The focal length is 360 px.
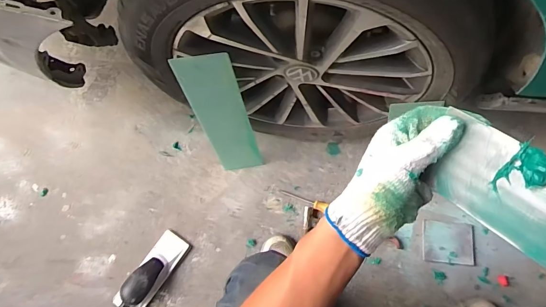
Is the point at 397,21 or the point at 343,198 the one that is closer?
the point at 343,198

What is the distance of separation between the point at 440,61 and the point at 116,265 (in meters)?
0.854

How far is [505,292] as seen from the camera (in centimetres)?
83.2

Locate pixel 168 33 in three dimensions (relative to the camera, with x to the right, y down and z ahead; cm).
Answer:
(-16.1, -18.7, 56.1)

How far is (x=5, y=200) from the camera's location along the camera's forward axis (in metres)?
1.006

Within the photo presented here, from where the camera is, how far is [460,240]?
86.7cm

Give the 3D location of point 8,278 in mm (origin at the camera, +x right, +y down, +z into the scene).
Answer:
(-640, 303, 949)

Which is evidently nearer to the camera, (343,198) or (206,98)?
(343,198)

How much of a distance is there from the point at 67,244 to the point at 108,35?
1.761ft

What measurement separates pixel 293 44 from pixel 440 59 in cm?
24.0

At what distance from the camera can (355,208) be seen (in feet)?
1.049

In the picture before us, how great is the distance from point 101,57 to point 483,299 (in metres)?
1.224

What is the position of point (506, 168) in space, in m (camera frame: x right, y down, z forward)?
(0.179, 0.012, 0.265)

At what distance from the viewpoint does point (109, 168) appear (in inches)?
39.58

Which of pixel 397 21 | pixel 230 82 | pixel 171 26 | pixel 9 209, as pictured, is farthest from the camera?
pixel 9 209

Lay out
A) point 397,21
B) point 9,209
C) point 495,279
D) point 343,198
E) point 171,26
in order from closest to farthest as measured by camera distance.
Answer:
point 343,198
point 397,21
point 171,26
point 495,279
point 9,209

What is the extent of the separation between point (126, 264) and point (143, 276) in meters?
0.075

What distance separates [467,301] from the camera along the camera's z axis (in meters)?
0.829

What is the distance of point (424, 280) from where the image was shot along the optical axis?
864mm

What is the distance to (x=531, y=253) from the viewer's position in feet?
0.851

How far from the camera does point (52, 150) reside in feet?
3.377

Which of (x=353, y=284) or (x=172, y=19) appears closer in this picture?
(x=172, y=19)

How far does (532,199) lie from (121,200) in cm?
91.0
